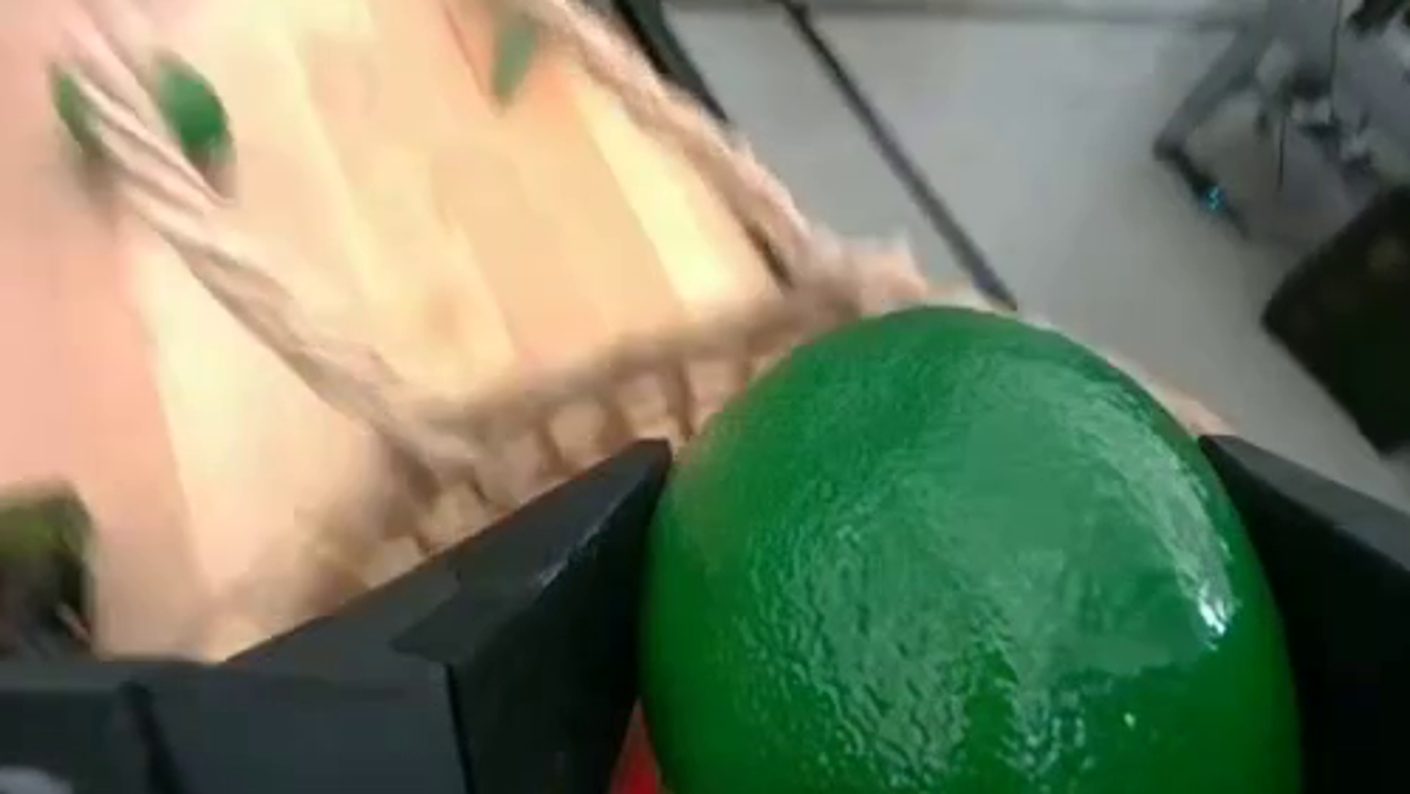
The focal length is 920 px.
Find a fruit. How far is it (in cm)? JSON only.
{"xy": [964, 637], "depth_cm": 6.8}
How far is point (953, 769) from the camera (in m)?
0.066
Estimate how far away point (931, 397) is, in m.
0.081
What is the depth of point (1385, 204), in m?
2.065
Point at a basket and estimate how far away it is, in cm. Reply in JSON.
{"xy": [487, 450], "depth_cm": 19.3}
